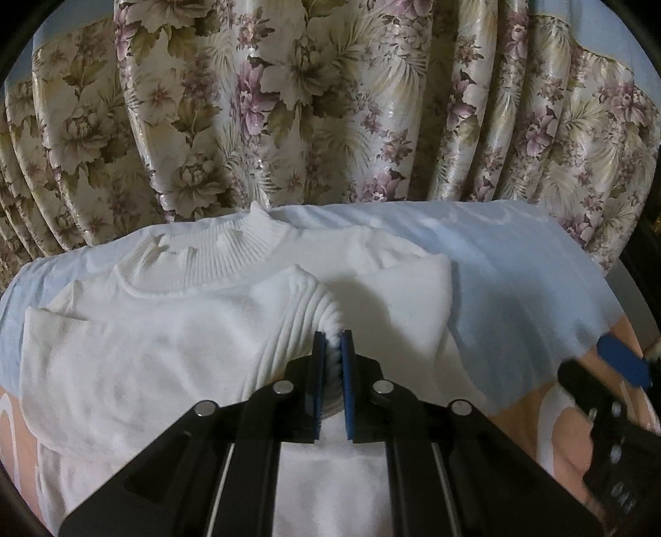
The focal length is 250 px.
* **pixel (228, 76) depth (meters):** 0.296
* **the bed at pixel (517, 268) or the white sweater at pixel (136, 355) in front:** white sweater
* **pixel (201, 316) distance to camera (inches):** 6.5
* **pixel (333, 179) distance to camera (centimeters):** 49.8
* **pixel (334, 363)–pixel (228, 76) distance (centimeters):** 43.6
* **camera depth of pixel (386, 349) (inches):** 5.7
